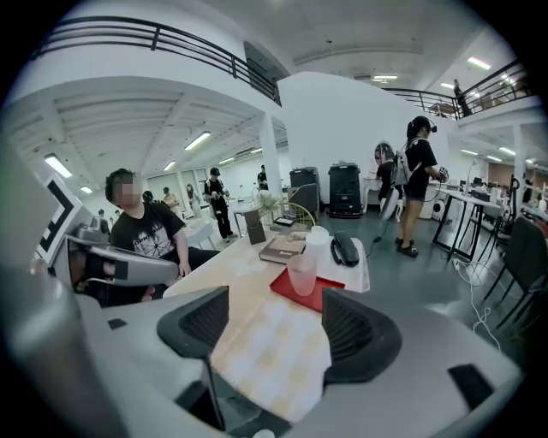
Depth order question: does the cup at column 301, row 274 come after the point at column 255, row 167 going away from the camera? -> no
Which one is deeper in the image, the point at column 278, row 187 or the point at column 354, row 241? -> the point at column 278, row 187
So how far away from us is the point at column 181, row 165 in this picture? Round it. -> about 4.1 m
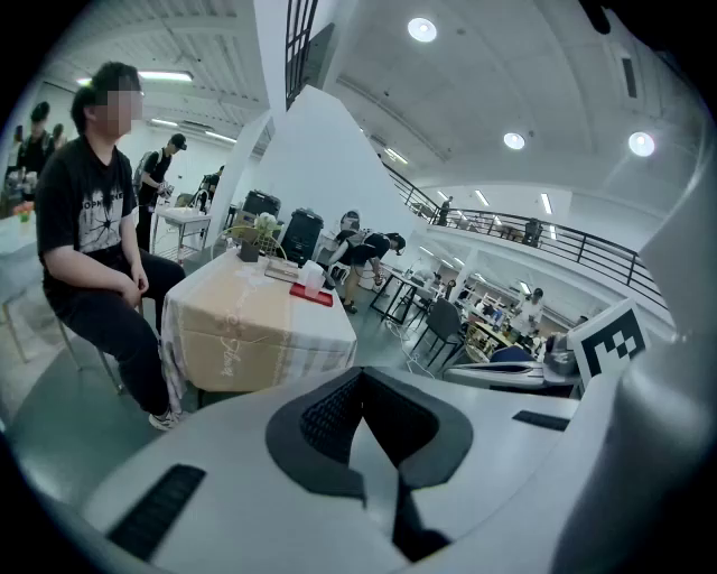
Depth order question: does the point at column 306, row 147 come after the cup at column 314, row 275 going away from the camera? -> yes
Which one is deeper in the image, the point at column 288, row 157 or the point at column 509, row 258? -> the point at column 509, row 258
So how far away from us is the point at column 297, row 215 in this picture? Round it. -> about 2.7 m
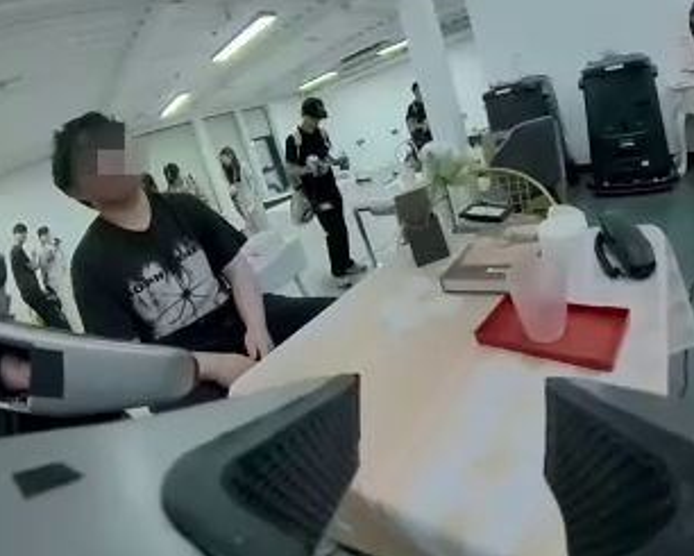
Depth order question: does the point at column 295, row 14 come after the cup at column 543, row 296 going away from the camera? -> yes
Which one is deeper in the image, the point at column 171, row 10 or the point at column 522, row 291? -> the point at column 171, row 10
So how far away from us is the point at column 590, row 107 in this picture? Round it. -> about 1.9 m
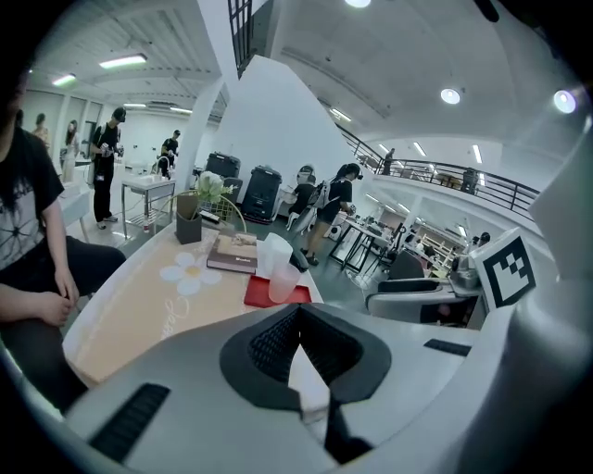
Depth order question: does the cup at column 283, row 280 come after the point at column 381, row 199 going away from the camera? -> no
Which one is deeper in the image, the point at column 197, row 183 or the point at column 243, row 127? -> the point at column 243, row 127
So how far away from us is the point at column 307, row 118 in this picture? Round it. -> about 2.7 m
